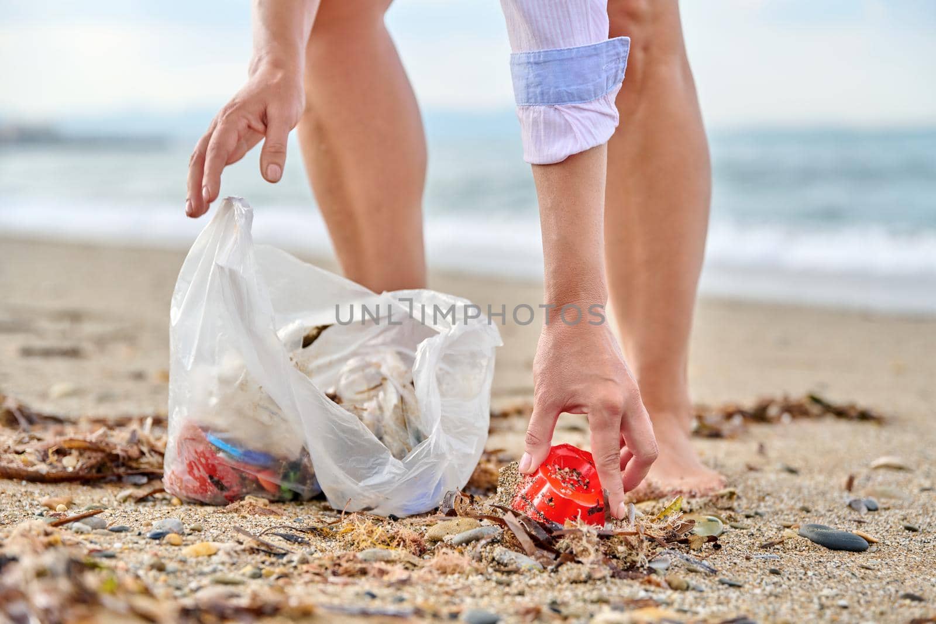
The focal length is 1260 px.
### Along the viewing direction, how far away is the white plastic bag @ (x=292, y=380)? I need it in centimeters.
115.9 cm

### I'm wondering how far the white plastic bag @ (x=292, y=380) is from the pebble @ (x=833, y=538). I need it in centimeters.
51.3 cm

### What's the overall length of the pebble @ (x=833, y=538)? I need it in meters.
0.063 m

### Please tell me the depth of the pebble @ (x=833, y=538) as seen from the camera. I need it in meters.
1.147 m

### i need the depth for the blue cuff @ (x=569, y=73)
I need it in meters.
1.050 m

